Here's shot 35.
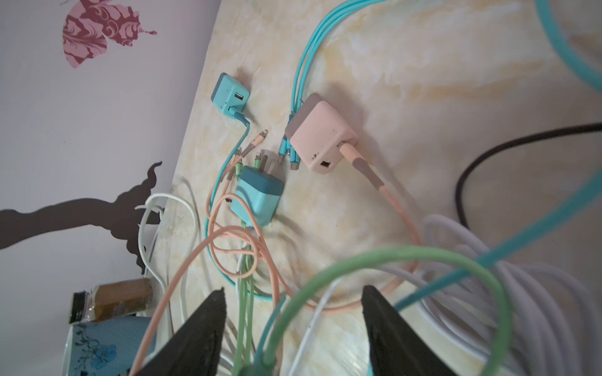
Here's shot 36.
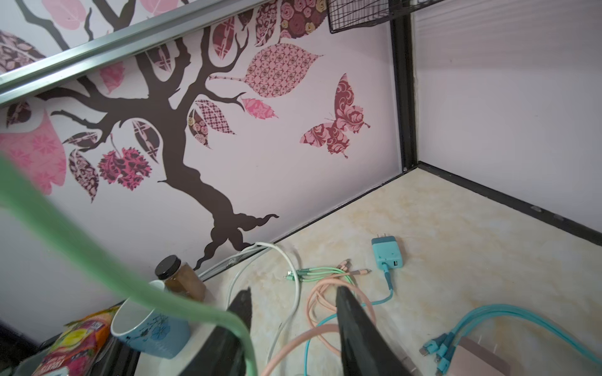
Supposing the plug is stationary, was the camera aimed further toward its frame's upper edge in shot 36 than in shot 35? Yes.
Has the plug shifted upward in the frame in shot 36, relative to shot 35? No.
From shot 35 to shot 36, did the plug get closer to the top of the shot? No.
